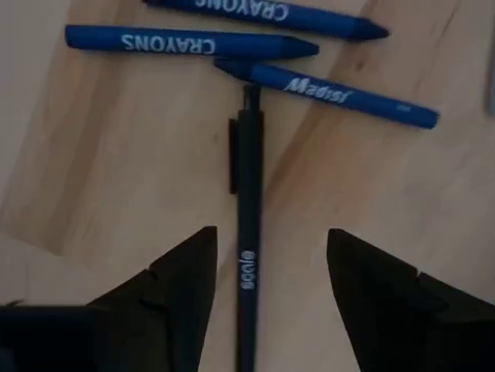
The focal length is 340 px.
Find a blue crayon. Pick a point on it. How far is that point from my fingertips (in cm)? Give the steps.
Where the fingertips would meet: pixel (278, 247), depth ≈ 11.0 cm
Blue crayon: pixel (264, 75), depth ≈ 12.4 cm
Forward = object depth − fingertip depth = 12.4 − 11.0 = 1.4 cm
Right of the fingertips ≈ -0.4 cm
Down from the fingertips ≈ -6.1 cm
Straight-line distance = √(forward² + right² + down²) = √(1.4² + (-0.4)² + (-6.1)²) = 6.3 cm
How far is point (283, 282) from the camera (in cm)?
15.7
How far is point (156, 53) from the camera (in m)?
0.124
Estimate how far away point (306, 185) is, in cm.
14.4
